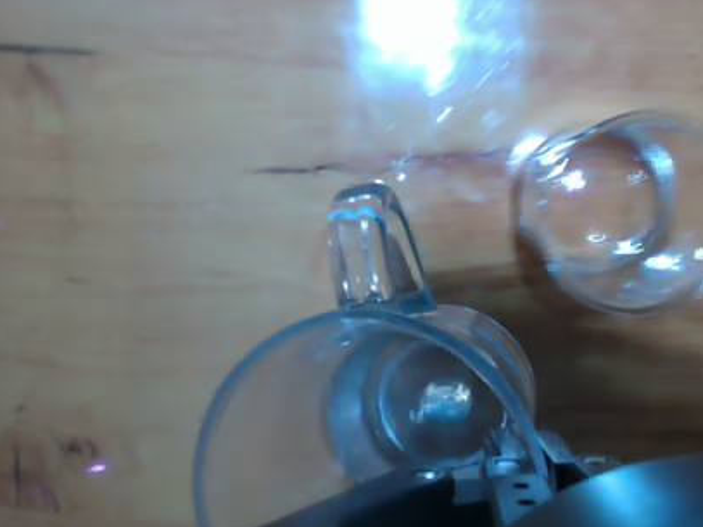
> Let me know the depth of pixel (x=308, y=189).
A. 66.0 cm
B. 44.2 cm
B
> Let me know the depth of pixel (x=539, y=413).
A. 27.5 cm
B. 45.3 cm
B
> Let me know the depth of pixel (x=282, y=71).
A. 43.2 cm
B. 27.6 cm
A
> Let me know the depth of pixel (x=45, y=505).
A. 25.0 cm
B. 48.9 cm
B
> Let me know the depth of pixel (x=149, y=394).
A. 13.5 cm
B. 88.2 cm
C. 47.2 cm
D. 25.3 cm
C
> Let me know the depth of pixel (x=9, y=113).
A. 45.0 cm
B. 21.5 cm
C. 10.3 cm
A
